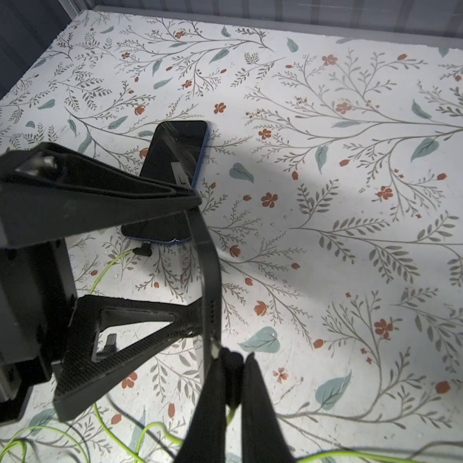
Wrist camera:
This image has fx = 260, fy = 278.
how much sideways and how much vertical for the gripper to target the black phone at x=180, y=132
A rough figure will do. 0.07 m to the left, then 0.04 m up
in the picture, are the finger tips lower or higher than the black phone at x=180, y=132 lower
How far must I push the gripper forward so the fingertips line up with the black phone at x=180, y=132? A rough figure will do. 0.26 m
